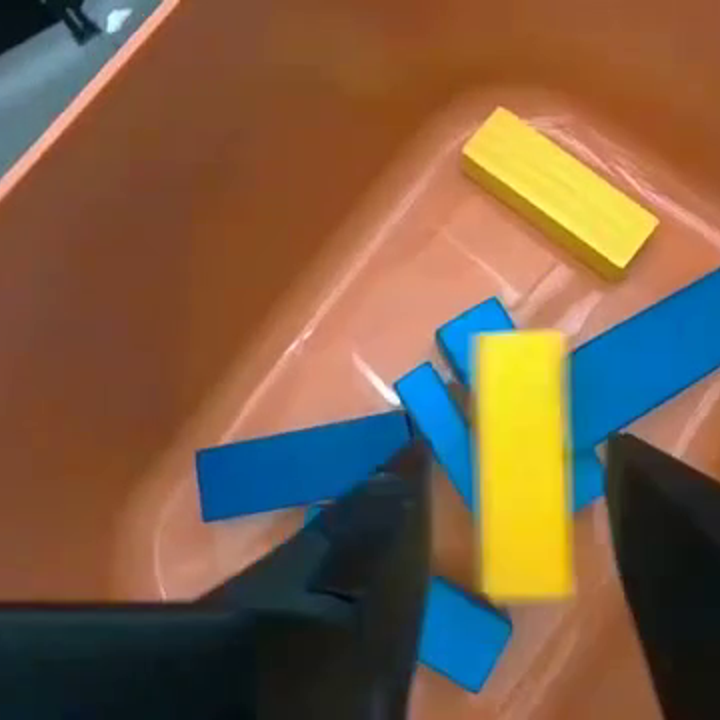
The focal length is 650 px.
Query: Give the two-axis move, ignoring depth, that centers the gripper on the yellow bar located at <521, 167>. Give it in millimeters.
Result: Right 13 mm; up 43 mm.
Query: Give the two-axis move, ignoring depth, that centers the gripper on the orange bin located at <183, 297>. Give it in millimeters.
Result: Left 87 mm; up 11 mm.
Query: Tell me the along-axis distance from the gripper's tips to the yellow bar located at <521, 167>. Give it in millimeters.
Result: Around 145 mm.
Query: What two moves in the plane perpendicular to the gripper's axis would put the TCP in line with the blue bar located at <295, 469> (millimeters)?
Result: Left 63 mm; down 49 mm.
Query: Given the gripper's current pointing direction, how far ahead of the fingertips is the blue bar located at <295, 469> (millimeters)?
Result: Around 92 mm.
